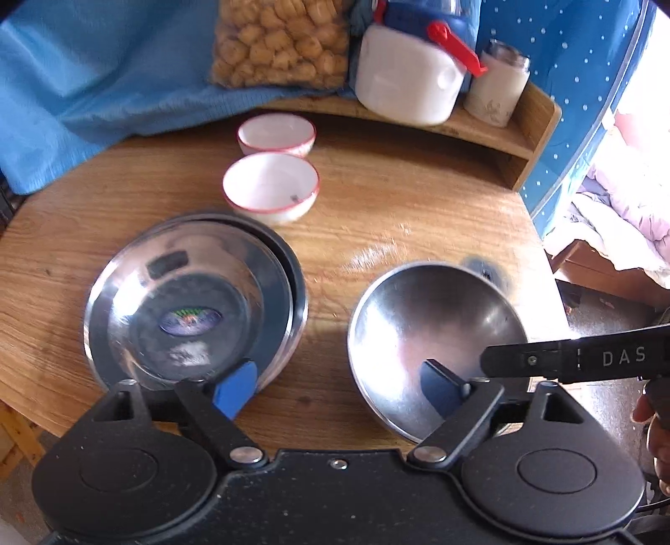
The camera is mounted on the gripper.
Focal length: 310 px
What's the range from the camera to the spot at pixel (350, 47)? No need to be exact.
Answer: 27 centimetres
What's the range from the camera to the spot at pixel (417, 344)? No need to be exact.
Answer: 18 centimetres
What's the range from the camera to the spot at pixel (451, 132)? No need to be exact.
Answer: 31 centimetres
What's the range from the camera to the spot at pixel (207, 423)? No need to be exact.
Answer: 7 centimetres
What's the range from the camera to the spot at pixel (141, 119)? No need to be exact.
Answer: 29 centimetres
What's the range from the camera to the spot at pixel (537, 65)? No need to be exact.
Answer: 27 centimetres
